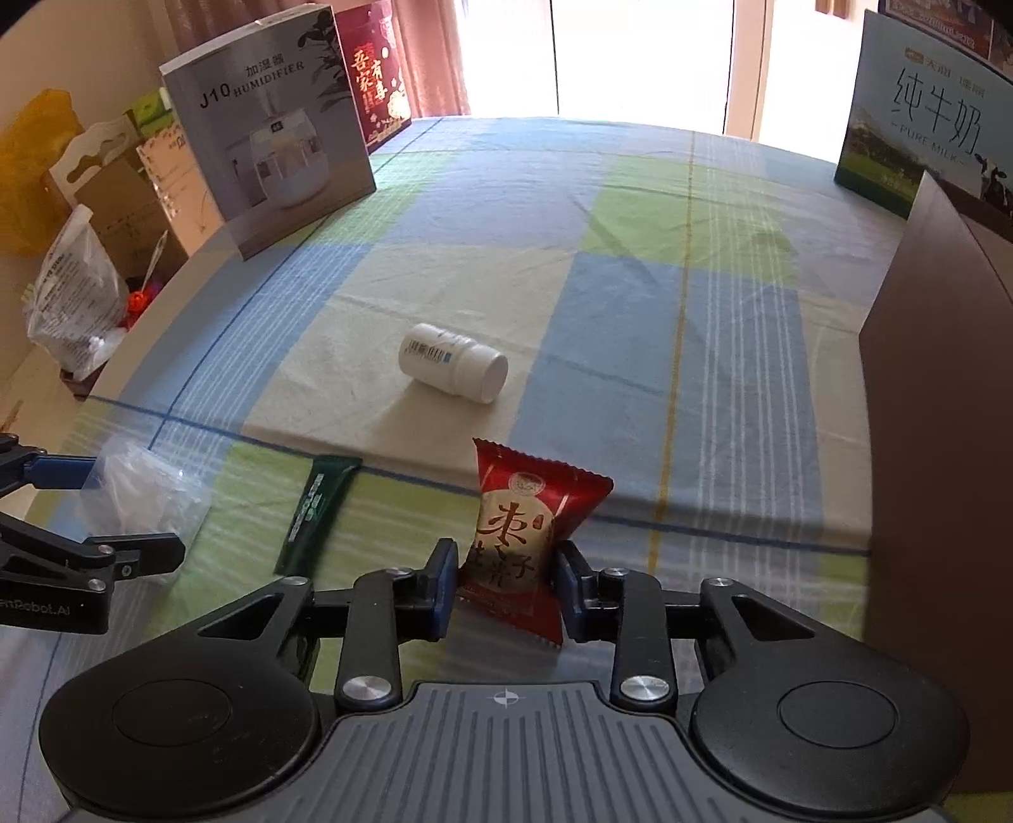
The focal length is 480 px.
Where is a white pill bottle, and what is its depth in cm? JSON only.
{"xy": [441, 358], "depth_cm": 20.6}
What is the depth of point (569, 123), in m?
0.422
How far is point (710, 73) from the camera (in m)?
1.006
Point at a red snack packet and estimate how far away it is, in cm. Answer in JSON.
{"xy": [536, 501], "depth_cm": 13.0}
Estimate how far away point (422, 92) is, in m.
1.075
